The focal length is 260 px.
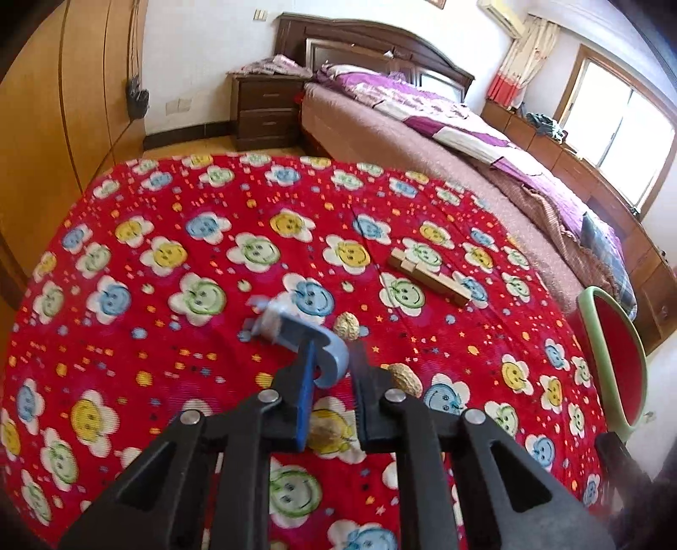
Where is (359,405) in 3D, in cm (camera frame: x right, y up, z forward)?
(0.8, -4.1, 7.7)

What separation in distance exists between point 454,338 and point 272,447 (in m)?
0.152

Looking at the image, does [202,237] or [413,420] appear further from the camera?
[202,237]

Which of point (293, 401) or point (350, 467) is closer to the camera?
point (293, 401)

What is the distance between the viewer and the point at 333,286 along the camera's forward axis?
0.183m

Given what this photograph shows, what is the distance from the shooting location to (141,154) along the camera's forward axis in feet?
4.011

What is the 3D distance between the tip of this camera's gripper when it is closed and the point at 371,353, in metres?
0.035

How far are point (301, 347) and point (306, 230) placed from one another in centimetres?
12.6

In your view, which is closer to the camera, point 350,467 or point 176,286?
point 350,467

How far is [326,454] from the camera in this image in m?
0.110

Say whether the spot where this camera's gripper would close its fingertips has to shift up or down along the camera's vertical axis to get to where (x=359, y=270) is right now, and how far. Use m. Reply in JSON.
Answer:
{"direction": "up", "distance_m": 0.042}

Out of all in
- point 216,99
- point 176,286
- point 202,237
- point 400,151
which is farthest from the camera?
point 216,99

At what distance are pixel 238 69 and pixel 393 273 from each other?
1.803 m

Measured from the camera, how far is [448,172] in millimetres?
722

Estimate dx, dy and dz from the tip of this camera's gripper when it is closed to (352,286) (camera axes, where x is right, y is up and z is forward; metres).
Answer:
(0.013, 0.030, 0.057)

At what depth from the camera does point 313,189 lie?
0.258m

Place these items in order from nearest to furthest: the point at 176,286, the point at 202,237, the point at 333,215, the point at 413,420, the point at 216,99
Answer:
the point at 413,420
the point at 176,286
the point at 202,237
the point at 333,215
the point at 216,99

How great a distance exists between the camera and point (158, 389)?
4.32 inches

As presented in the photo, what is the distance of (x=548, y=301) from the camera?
0.223 meters

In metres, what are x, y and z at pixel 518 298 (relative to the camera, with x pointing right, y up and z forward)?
(0.186, -0.019, 0.218)

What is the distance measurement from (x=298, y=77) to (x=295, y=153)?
1.704 ft

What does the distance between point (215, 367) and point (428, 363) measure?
13.0 centimetres

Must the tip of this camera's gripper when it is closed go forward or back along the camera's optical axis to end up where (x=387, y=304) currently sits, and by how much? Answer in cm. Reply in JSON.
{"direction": "forward", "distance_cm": 5.2}

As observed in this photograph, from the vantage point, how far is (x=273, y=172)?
266 mm

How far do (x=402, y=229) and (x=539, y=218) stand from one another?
668 mm

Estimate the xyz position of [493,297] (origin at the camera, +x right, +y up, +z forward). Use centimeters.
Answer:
(14.7, -1.6, 21.0)

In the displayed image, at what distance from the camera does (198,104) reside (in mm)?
1292
